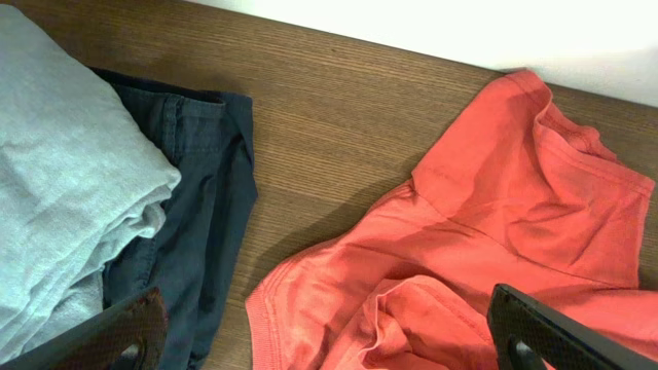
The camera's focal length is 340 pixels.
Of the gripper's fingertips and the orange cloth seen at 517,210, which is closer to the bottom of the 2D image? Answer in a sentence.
The gripper's fingertips are nearer the bottom of the 2D image than the orange cloth seen at 517,210.
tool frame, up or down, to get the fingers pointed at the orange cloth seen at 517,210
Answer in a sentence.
Go down.
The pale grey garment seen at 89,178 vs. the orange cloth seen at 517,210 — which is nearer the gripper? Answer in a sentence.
It would be the pale grey garment.
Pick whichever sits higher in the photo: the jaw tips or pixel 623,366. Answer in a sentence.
The jaw tips are higher in the photo.
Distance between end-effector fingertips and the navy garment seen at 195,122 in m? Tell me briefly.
About 0.189 meters.
